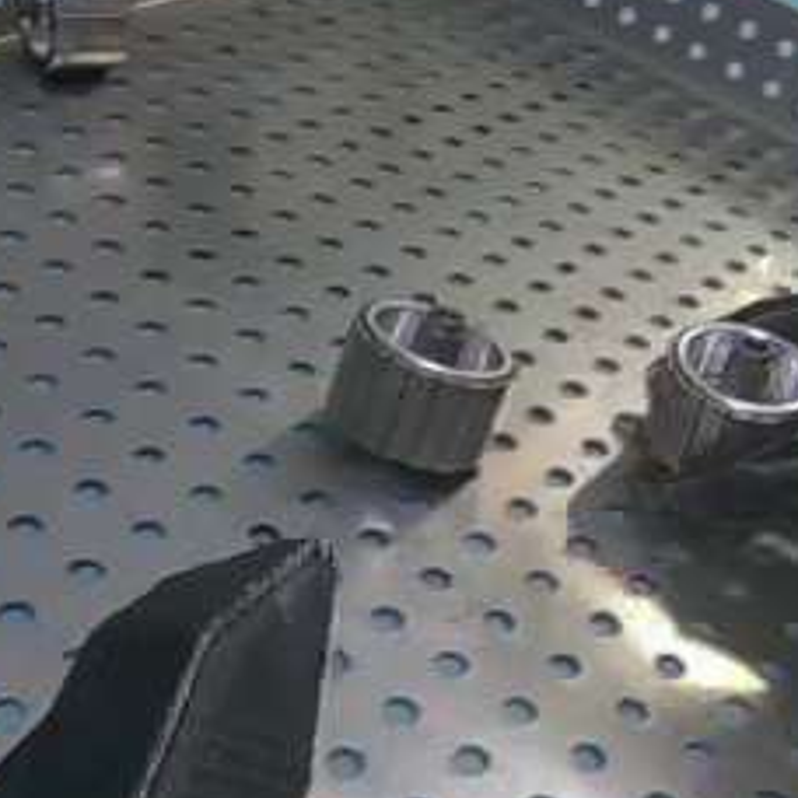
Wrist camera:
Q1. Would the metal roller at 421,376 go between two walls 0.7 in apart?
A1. No.

